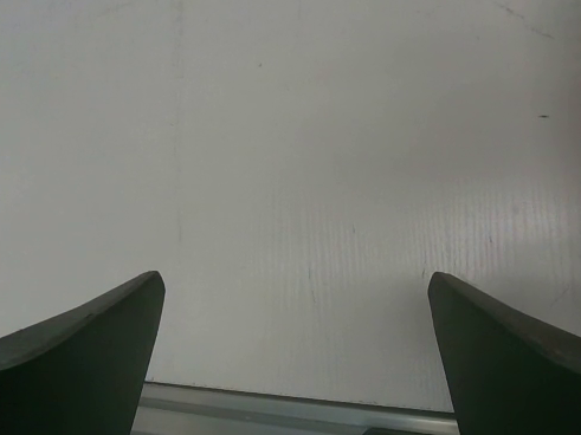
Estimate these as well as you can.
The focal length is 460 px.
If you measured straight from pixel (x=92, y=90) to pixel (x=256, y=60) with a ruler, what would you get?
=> ~19.2 centimetres
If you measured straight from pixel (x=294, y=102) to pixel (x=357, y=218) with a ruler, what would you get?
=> ~10.5 centimetres
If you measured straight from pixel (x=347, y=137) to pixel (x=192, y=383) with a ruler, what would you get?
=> ~23.4 centimetres
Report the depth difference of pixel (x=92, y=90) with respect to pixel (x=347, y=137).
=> ~13.1 centimetres
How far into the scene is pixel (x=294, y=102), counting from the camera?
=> ~35.9 centimetres
